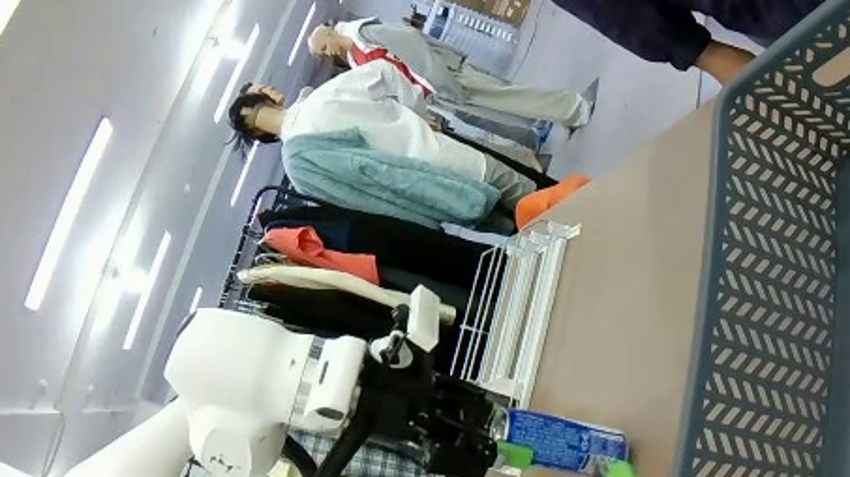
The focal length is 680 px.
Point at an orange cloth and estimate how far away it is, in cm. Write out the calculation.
Position in the image: (303, 245)
Edges: (266, 235), (376, 265)
Apparent size = √((376 − 266)² + (265 − 235)²) = 114 px
Physical size ≈ 33.9 cm
Depth = focal length × physical size ÷ apparent size = 680 × 33.9 ÷ 114 = 202.2 cm
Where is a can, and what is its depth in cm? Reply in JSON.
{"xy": [531, 440], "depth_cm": 61.8}
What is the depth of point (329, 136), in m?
2.18
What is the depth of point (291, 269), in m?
1.88
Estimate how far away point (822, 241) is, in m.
0.45
